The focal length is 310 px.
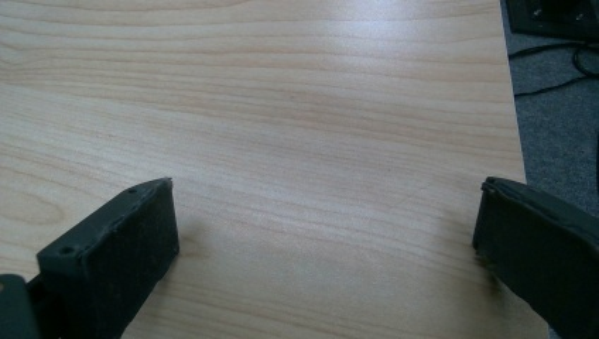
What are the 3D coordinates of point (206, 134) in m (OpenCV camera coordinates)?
(-0.040, -0.015, 0.133)

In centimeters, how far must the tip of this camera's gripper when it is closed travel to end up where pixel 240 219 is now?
3.3

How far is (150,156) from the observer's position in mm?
129

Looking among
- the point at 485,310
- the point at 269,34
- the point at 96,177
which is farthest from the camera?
the point at 269,34

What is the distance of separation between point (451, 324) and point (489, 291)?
17mm

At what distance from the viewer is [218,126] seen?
5.29 inches

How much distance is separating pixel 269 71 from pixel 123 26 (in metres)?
0.089

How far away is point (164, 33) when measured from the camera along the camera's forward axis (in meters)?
0.162

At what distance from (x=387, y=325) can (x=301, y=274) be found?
0.032m

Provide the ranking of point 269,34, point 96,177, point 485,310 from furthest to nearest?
point 269,34 > point 96,177 > point 485,310

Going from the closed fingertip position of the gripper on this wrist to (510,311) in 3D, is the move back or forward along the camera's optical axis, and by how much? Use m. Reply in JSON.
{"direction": "back", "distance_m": 0.026}

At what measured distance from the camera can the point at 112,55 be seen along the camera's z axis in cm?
15.6

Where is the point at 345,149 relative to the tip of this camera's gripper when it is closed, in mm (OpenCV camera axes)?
(10, -15, 15)

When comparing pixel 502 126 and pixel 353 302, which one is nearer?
pixel 353 302

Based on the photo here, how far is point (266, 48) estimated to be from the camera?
153 millimetres

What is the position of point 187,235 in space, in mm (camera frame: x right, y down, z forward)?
(-42, 25, 114)

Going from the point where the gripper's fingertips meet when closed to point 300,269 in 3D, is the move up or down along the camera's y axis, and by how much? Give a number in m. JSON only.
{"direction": "down", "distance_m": 0.028}

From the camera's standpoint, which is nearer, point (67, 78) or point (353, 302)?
point (353, 302)

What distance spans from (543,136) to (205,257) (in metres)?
1.087

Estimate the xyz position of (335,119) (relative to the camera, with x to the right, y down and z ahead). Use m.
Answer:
(0.016, -0.022, 0.134)

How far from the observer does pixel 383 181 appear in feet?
0.394

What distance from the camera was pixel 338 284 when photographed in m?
0.104

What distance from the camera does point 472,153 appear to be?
123mm

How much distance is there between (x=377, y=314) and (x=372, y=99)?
87mm

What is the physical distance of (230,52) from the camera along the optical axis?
15.3 cm

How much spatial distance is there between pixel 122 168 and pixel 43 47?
96 mm

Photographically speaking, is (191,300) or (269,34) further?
(269,34)
